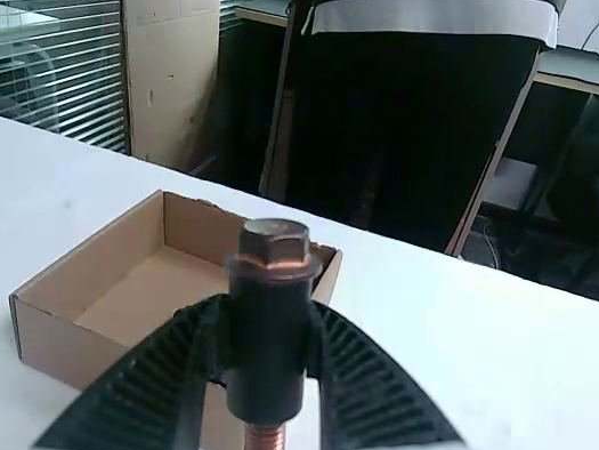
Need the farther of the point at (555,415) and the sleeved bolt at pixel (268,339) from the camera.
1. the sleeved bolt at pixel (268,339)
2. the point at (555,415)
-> 2. the point at (555,415)
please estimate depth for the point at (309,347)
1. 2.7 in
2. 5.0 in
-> 2. 5.0 in
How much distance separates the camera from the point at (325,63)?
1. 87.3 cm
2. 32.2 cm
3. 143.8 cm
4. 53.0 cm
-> 1. 87.3 cm
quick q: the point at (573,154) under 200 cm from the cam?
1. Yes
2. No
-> 1. Yes
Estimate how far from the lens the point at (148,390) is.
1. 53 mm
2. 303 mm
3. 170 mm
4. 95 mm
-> 4. 95 mm
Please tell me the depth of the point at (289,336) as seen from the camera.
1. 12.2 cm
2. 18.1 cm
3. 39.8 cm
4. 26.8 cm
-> 1. 12.2 cm
